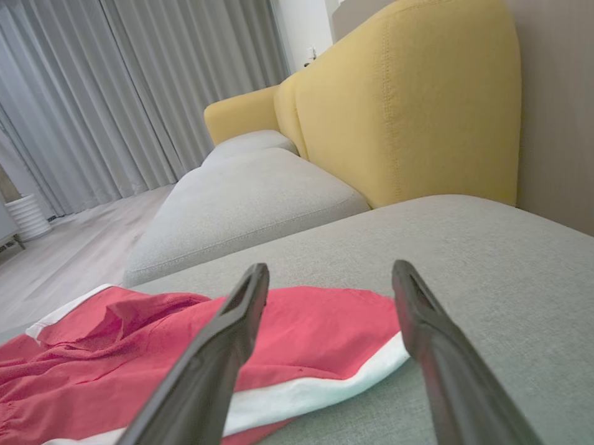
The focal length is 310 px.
Which of the two, point [351, 122] or point [350, 426], is further from the camera? Reply in plain English.
Answer:
The more distant is point [351, 122].
I want the one farther from the camera, point [512, 230] or the yellow backrest at [413, 110]. Reply in plain English.
Answer:
The more distant is the yellow backrest at [413, 110].
Distance from point [350, 426] to the yellow backrest at [413, 110]? Reply in plain English.
Answer:
Looks like 52.8 cm.
what is distance of point [334, 278] to the camera
Reply in plain English.
Answer:
Depth: 31.8 cm.
Which of the two, point [222, 70] or point [306, 153], is further from the camera? Reply in plain English.
Answer:
Point [222, 70], by depth.
Tell me the distance from the viewpoint to point [116, 197]. Reply in plain English.
Answer:
Roughly 360.5 cm.
From point [222, 70], how far is point [306, 153]? Reply in plain English.
Answer:
It comes to 221.7 cm.
If I drew a straight line from point [512, 230] to point [351, 122], how long would it be? Reply in plain English.
Answer:
Close to 47.9 cm.
